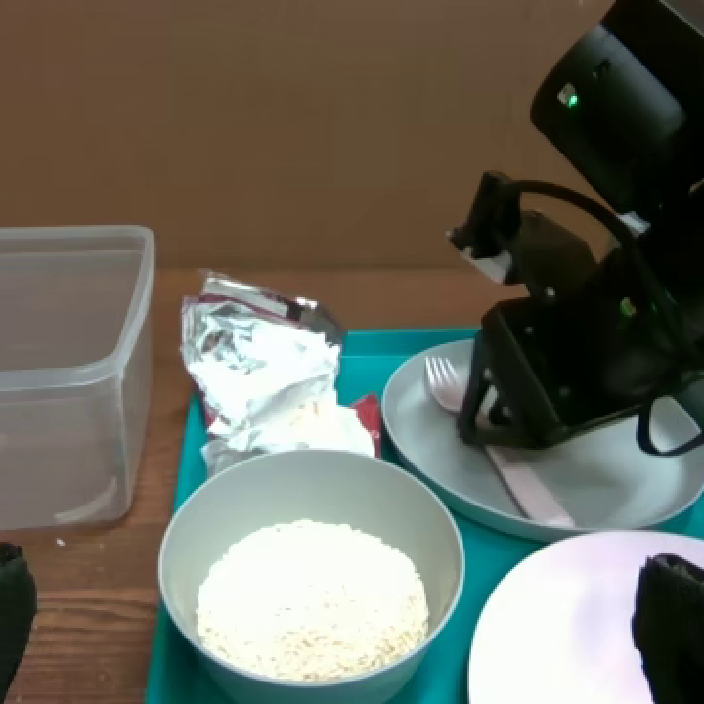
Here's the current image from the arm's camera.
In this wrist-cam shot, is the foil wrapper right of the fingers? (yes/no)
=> no
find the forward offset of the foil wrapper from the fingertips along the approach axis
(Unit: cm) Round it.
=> 28 cm
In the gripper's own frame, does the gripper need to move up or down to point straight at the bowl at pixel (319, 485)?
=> down
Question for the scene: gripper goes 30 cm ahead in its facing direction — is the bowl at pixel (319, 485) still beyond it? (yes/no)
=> no
